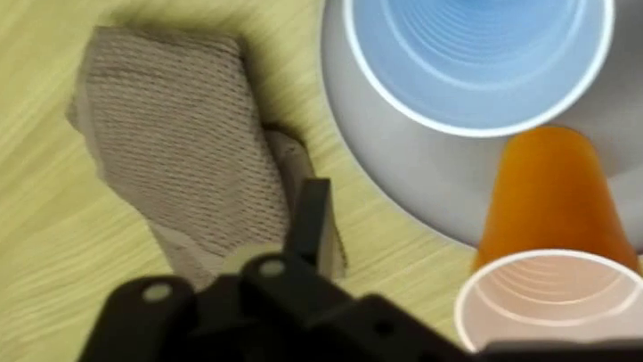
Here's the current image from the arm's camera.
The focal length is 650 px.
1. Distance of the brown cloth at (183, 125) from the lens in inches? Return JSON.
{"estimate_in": 15}
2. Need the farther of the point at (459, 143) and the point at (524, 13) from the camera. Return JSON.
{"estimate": "point at (459, 143)"}
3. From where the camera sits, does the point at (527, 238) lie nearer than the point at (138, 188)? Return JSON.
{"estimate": true}
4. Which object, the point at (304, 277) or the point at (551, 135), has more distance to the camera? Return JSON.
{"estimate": "point at (551, 135)"}
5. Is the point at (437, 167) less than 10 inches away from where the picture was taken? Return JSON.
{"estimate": false}
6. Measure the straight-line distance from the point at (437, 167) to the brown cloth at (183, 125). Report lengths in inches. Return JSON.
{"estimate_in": 6}
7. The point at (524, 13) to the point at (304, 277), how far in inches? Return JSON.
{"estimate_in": 9}
